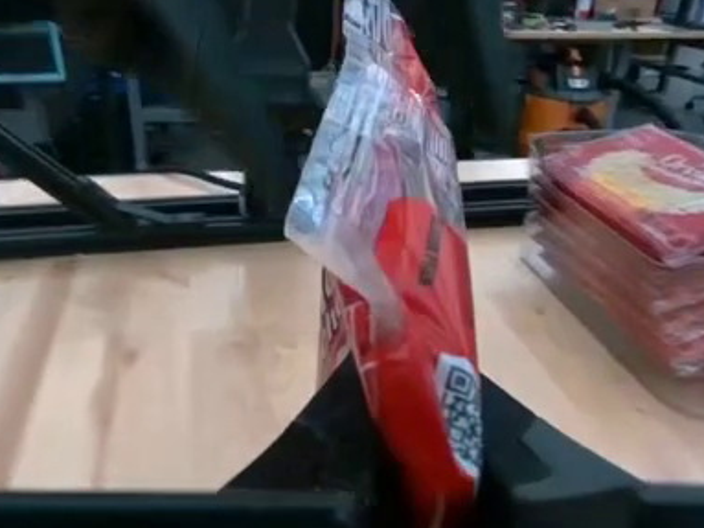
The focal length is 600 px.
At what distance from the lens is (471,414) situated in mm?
72

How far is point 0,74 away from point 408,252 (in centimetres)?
255.0

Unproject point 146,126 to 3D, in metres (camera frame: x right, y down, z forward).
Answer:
(-0.948, -0.634, 2.712)

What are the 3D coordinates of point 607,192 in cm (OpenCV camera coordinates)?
(17.6, -4.9, 41.7)

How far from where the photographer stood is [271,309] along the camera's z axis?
17.60 inches

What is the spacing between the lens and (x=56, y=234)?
496 millimetres

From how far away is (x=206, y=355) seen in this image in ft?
1.304

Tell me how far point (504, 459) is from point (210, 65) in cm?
10.6

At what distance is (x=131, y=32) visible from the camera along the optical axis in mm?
154

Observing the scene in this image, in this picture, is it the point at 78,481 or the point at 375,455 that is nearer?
the point at 375,455

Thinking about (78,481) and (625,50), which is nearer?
(78,481)

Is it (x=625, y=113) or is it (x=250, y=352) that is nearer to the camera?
(x=250, y=352)

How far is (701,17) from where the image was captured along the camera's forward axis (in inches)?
133.22

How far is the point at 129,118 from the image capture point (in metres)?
2.640

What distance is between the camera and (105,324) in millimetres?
421

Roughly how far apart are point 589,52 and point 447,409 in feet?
11.678

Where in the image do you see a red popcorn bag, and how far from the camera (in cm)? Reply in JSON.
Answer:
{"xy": [397, 282], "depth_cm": 7.6}

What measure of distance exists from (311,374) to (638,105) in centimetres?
373.3
